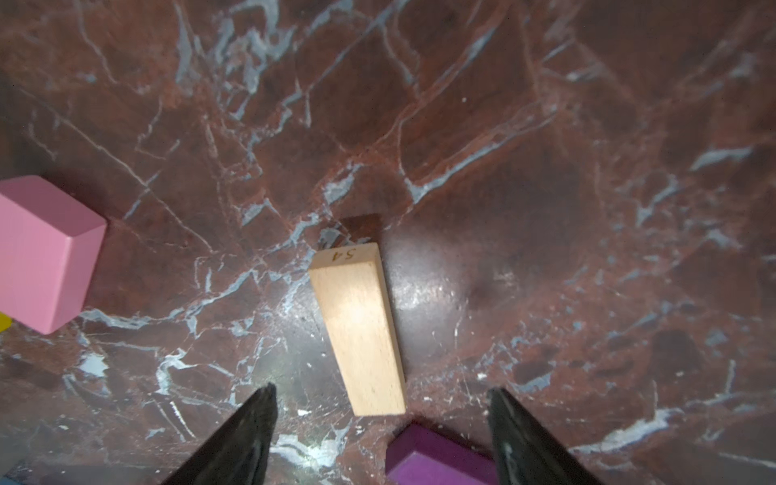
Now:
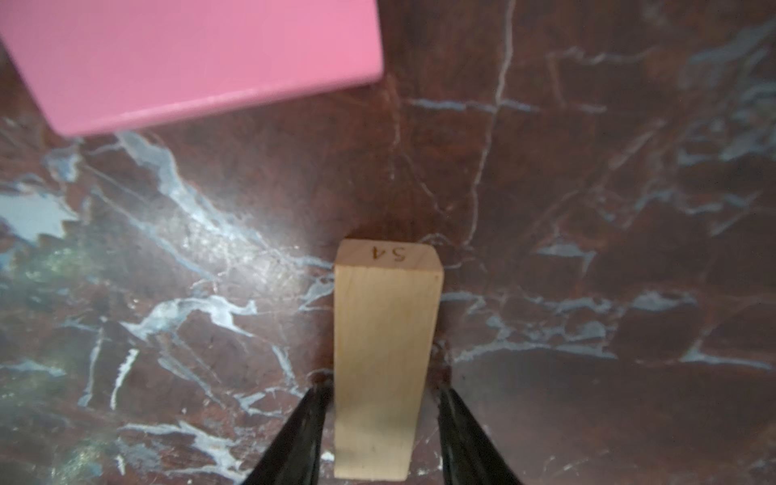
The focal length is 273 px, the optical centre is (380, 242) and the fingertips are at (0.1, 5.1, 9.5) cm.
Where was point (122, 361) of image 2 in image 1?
[173, 410]
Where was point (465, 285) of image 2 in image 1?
[238, 270]
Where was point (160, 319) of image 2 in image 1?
[163, 380]
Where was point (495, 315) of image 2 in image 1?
[270, 272]
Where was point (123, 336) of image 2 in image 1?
[162, 398]
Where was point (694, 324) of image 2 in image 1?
[384, 175]
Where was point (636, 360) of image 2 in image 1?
[384, 228]
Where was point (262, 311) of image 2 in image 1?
[186, 350]
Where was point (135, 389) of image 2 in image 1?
[191, 421]
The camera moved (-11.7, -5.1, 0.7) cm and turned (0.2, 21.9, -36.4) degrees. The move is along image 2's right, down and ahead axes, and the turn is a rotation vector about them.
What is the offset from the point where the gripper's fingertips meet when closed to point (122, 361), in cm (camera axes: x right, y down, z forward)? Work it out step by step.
In image 1: (173, 410)
Lens distortion: small
Corrected for the turn = (173, 410) rotated by (-0.2, -21.9, 36.4) degrees = (-201, 217)
Parallax in x = -201 - 122 = -323 px
Pixels from centre = -201 - 380 = -581 px
Depth = (focal length * move right - pixels from centre * move ahead) / parallax = (273 * (-11.7) - (-581) * 0.7) / (-323) = (-3194.1 - (-406.7)) / (-323) = -2787.4 / (-323) = 8.6 cm
Right of the camera ~ -8.2 cm
Down from the camera ~ 3.5 cm
From the fingertips = (right, down, depth) - fingertips = (-8.2, 3.5, 8.6) - (0.1, 5.1, 9.5) = (-8.3, -1.6, -0.9) cm
Would the fingertips close on that exact spot? no
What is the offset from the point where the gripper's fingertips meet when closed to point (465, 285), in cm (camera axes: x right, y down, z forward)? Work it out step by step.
In image 1: (238, 270)
Lens distortion: small
Corrected for the turn = (238, 270) rotated by (-0.2, -21.9, 36.4) degrees = (87, 119)
Parallax in x = 87 - 465 = -378 px
Pixels from centre = 87 - 380 = -293 px
Depth = (focal length * move right - pixels from centre * move ahead) / parallax = (273 * (-11.7) - (-293) * 0.7) / (-378) = (-3194.1 - (-205.1)) / (-378) = -2989 / (-378) = 7.9 cm
Right of the camera = (x - centre x) * depth / focal length = (465 - 380) * 7.9 / 273 = 2.5 cm
Down from the camera = (y - centre y) * depth / focal length = (285 - 242) * 7.9 / 273 = 1.2 cm
From the fingertips = (right, down, depth) - fingertips = (2.5, 1.2, 7.9) - (0.1, 5.1, 9.5) = (2.4, -3.9, -1.6) cm
Would the fingertips close on that exact spot? no
